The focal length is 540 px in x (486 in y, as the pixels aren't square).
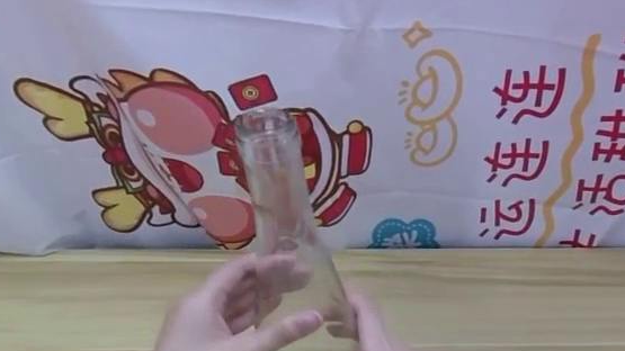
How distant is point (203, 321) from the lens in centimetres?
29.3

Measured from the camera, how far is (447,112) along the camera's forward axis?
0.56m

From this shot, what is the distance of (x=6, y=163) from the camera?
0.64 metres

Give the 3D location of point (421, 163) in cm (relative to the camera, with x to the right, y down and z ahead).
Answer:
(11.9, -1.5, 59.4)

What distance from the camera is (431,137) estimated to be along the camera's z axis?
1.887 feet

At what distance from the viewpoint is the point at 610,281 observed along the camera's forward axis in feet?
1.88

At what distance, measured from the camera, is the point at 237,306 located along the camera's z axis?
33.7 cm

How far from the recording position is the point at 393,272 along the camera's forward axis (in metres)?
0.61

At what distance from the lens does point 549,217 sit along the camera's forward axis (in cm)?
61.3

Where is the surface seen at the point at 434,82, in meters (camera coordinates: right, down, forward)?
(0.119, -0.100, 0.537)

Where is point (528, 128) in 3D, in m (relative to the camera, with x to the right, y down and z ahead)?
(0.224, -0.056, 0.556)

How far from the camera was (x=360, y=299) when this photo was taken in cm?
35.4
